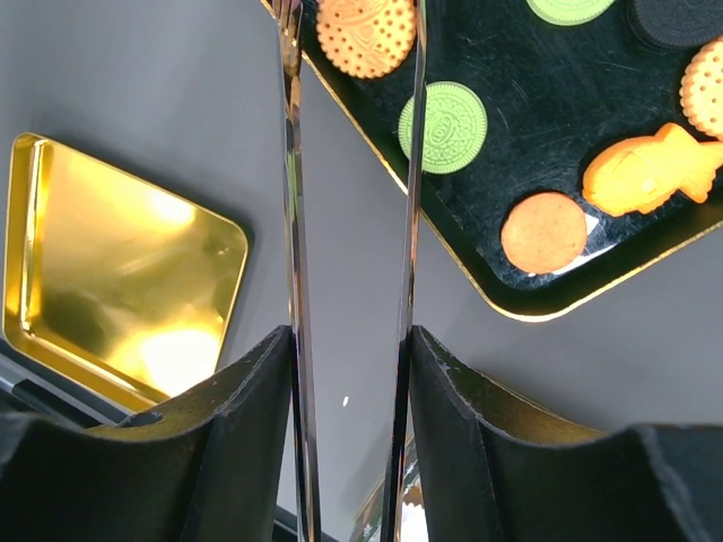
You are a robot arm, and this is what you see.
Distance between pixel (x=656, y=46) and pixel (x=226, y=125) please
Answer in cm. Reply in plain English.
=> I get 22.4 cm.
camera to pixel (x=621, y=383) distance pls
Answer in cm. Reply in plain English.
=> That's 25.4 cm.
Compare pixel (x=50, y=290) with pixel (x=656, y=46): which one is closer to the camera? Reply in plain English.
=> That's pixel (x=656, y=46).
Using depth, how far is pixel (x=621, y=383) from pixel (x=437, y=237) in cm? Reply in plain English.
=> Close to 14.1 cm.
